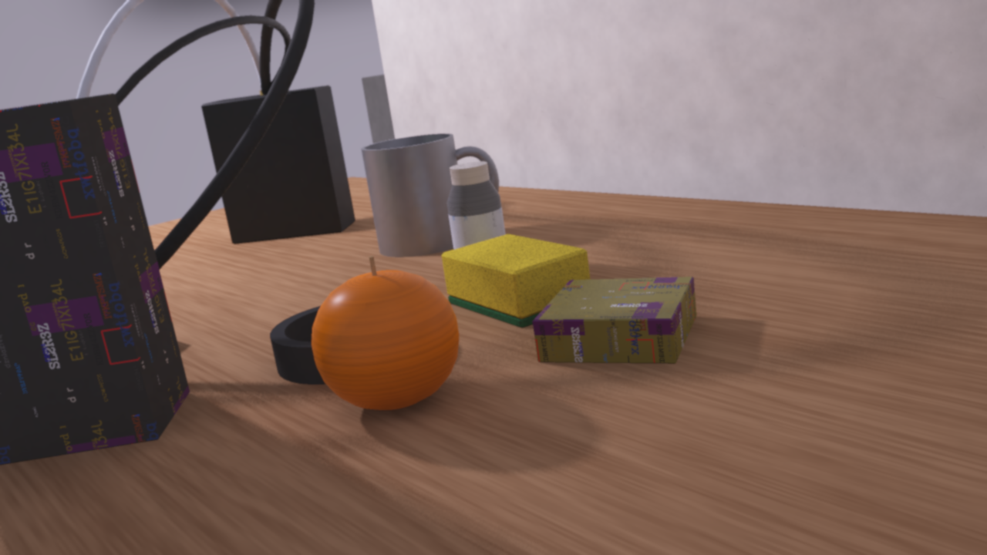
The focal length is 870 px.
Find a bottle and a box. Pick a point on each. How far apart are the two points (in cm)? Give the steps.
Bottle: at (473, 205), depth ≈ 67.5 cm
Box: at (617, 321), depth ≈ 48.0 cm
Gap across the image ≈ 11.5 cm
Depth gap = 67.5 − 48.0 = 19.5 cm
Straight-line distance = √(gap across the image² + depth gap²) = √(11.5² + 19.5²) = 22.6 cm
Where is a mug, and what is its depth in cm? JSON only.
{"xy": [415, 191], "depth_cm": 78.5}
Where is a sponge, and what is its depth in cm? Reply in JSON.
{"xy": [511, 276], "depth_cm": 56.0}
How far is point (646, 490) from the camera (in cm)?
35.5
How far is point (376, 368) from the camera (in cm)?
43.3
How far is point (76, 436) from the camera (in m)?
0.469
